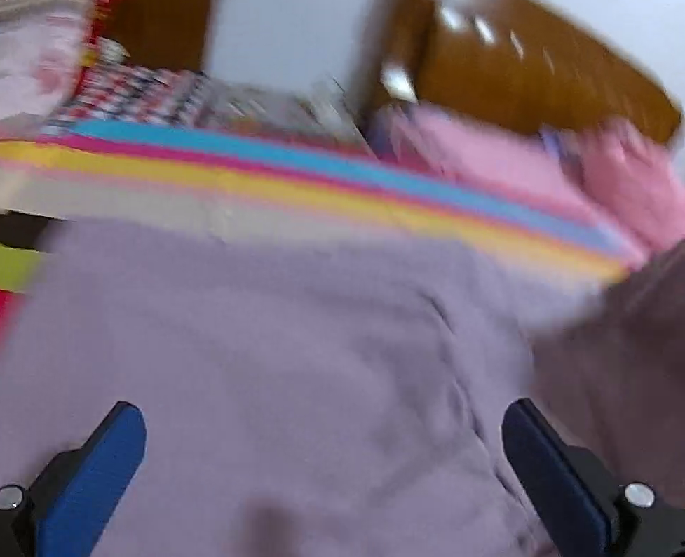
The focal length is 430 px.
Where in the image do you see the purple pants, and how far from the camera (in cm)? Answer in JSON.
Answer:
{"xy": [258, 371], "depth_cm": 20.8}

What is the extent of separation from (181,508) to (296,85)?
155.0 centimetres

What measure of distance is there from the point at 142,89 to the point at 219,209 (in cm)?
102.7

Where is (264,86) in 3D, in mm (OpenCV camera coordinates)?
(-274, -691, 1450)

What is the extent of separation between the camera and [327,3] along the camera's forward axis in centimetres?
130.5

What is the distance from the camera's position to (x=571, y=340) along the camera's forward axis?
0.291m

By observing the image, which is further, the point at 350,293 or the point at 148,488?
the point at 350,293

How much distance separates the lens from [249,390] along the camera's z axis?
7.80 inches

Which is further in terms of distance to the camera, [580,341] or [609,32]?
[609,32]

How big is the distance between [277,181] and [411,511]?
32.9cm

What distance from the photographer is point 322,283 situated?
0.896ft

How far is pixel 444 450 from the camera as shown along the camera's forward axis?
0.202 m

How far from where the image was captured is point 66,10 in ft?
2.606

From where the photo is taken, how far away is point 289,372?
21.3 cm

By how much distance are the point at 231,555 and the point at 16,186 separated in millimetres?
327

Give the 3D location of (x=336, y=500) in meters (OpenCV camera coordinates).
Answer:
(-0.002, 0.093, 0.167)

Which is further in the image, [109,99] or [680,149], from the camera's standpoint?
[680,149]

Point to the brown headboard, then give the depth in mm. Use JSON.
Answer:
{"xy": [524, 69], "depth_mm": 1429}

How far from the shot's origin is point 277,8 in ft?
4.199
